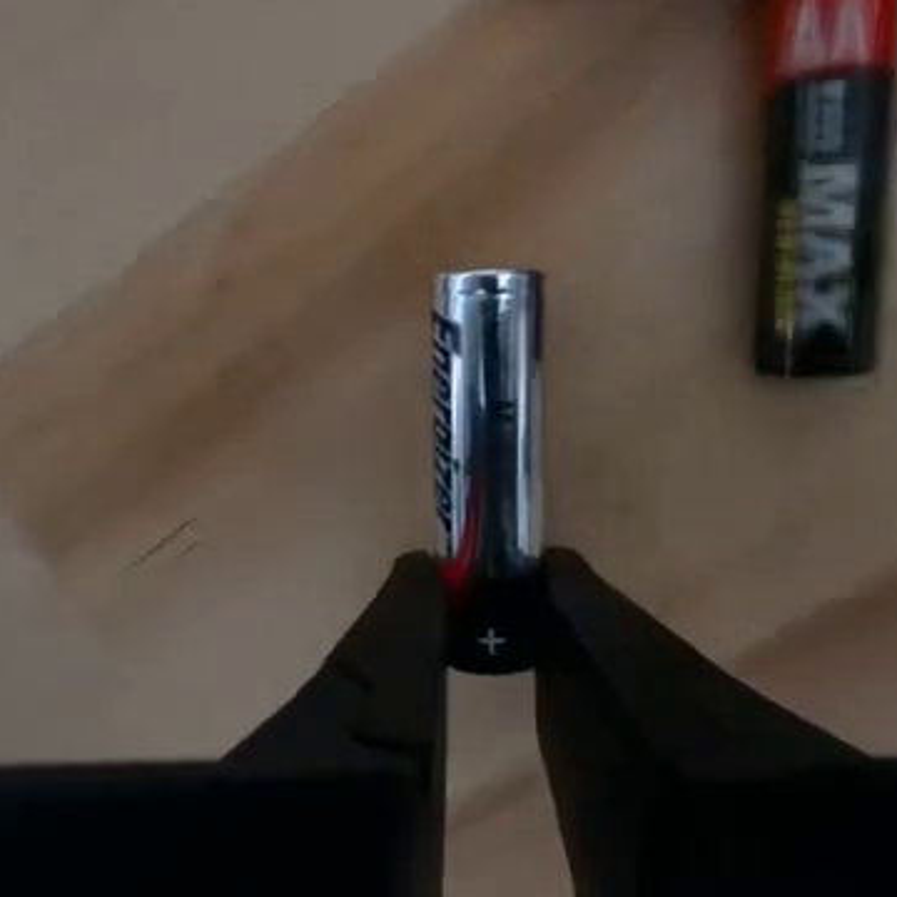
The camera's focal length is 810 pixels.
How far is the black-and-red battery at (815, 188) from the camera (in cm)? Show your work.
Physical size ~ 1.4 cm
Edge pixels: (764, 187), (886, 190)
Apparent size = sqrt((886 - 764)**2 + (190 - 187)**2) = 122 px
Depth = focal length * physical size / apparent size = 810 * 1.4 / 122 = 9.3 cm
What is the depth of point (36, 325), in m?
0.116
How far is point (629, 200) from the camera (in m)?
0.108
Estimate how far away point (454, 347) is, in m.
0.099
